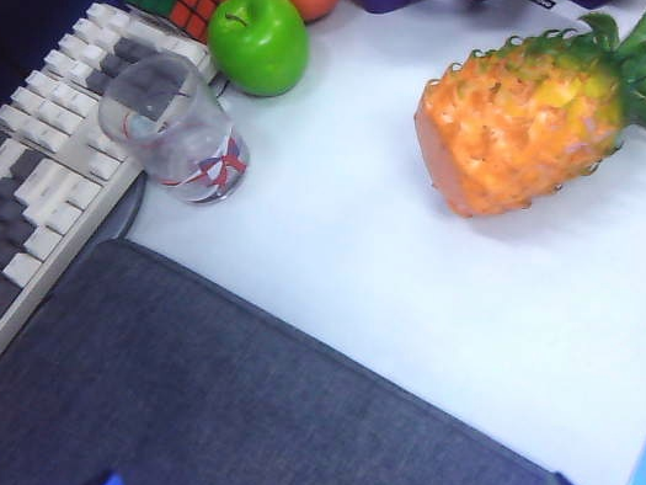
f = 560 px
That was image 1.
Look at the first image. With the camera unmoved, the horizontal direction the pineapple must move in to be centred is left.
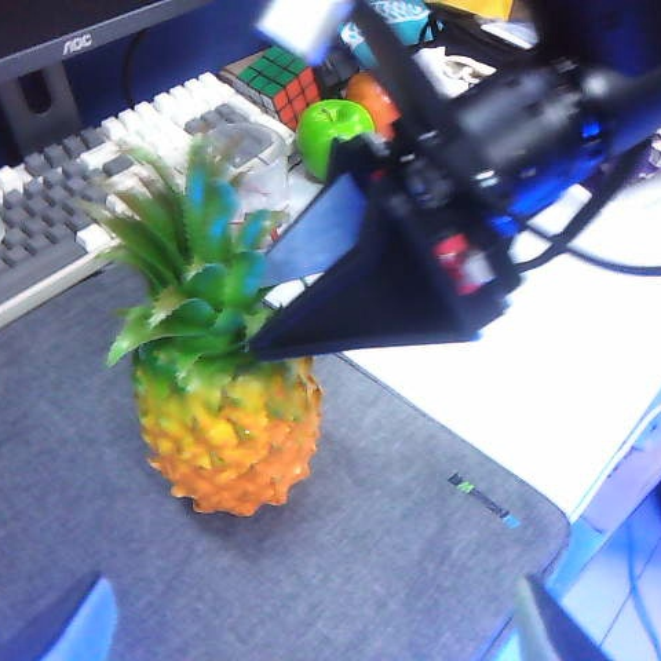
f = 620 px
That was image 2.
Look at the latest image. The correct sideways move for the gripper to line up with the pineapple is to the left.
